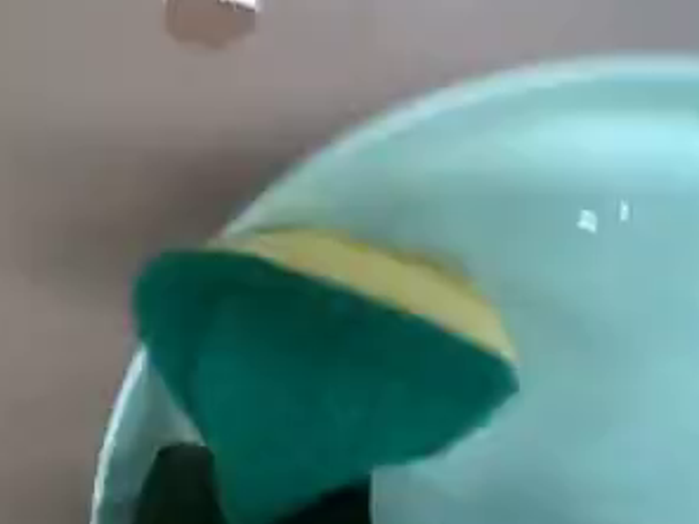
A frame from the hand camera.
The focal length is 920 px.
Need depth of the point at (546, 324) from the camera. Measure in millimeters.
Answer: roughly 164 millimeters
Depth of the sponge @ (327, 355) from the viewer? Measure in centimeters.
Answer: roughly 13.0 centimeters
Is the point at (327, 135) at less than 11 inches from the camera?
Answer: yes
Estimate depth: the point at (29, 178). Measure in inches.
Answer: roughly 6.9 inches
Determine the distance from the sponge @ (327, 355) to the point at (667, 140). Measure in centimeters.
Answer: roughly 6.9 centimeters
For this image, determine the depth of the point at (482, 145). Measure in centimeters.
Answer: roughly 15.4 centimeters
